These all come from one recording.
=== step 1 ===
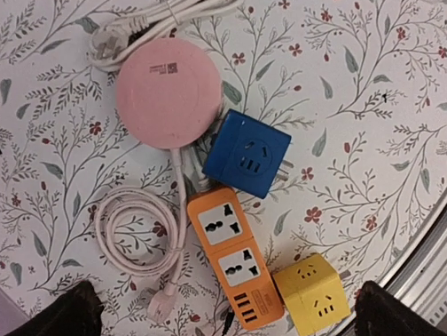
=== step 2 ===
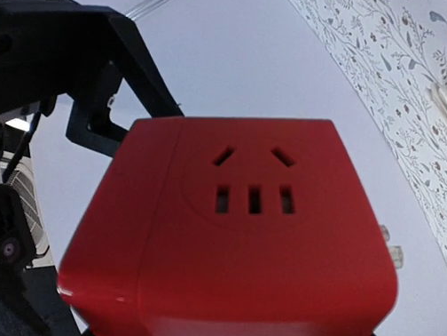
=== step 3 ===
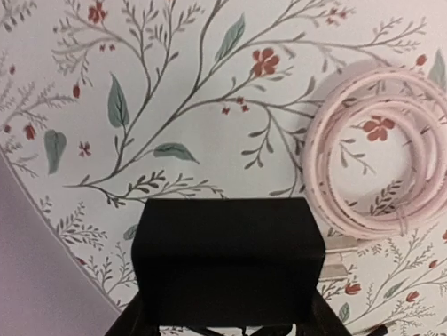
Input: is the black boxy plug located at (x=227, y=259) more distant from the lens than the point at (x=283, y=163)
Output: No
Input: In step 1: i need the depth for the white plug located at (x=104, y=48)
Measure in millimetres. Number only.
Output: 253
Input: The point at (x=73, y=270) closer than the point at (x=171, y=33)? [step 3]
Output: No
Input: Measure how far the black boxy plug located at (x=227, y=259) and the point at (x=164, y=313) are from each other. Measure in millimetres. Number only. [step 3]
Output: 27
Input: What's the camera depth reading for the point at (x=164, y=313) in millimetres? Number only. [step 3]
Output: 78
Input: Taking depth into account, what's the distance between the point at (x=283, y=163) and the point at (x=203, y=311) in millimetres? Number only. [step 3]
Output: 111
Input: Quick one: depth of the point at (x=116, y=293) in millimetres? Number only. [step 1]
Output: 317
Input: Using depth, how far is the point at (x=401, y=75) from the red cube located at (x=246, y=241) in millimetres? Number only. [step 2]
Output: 448
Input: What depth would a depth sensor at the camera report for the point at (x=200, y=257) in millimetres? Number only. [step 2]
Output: 48
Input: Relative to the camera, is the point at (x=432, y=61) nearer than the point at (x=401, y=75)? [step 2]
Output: Yes
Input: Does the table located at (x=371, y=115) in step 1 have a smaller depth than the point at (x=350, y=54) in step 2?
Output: Yes
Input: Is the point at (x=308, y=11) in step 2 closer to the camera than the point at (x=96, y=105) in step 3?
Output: No
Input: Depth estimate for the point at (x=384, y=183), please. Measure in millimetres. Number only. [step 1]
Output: 319
